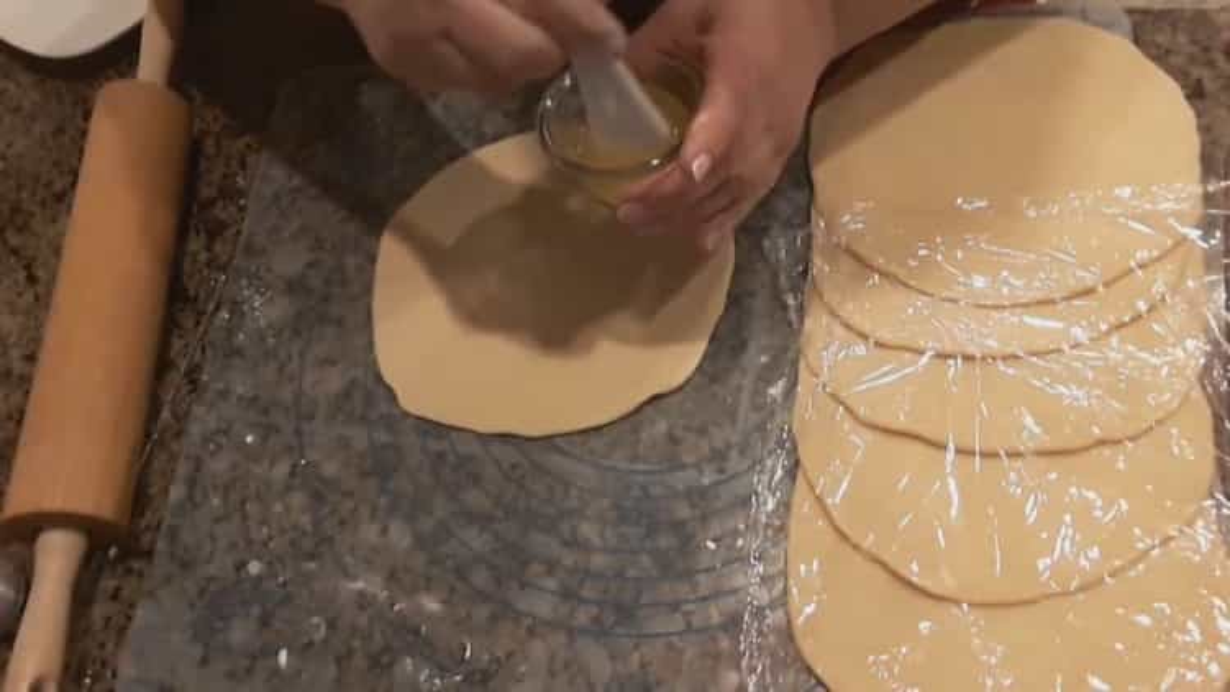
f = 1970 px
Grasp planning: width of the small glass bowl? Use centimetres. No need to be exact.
Something like 9 centimetres.

